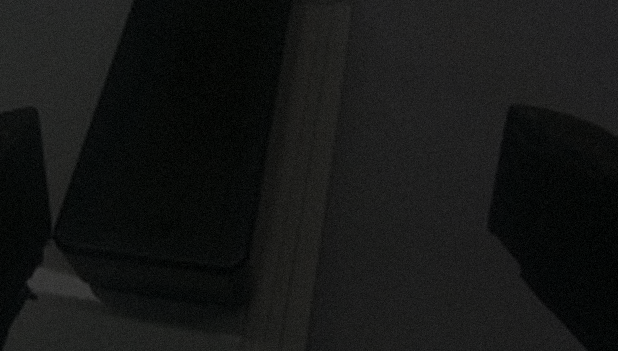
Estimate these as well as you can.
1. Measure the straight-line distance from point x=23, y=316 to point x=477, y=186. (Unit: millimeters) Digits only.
143
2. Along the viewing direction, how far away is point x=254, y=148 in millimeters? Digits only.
156
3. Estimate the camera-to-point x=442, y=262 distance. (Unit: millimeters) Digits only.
181
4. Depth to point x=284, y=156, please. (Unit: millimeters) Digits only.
186
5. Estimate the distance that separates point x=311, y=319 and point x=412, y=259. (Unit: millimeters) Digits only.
35
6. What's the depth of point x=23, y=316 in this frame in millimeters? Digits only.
162
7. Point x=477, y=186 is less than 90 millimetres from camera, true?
No.
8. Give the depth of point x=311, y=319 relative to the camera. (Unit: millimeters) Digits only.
171
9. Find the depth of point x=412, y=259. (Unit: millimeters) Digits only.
181
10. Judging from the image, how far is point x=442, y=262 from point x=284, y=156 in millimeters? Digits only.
56
